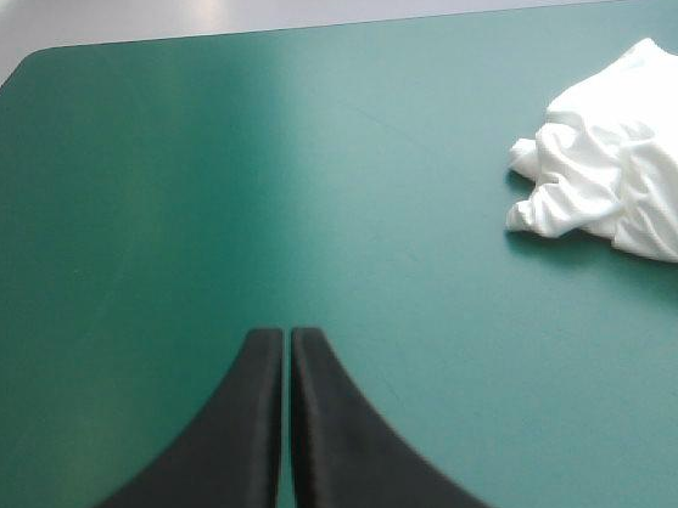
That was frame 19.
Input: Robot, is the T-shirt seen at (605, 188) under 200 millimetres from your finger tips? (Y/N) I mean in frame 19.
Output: N
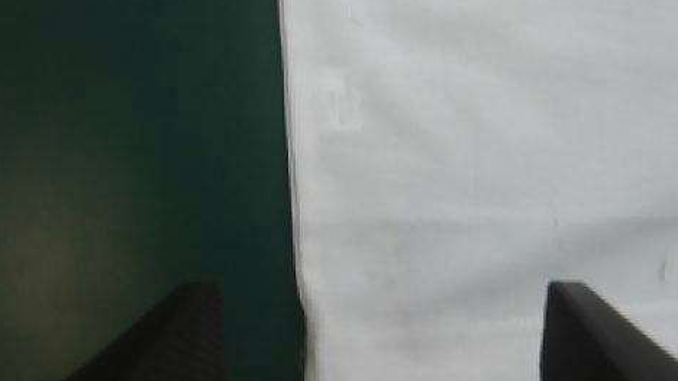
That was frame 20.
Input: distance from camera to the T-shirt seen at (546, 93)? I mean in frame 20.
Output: 223 millimetres
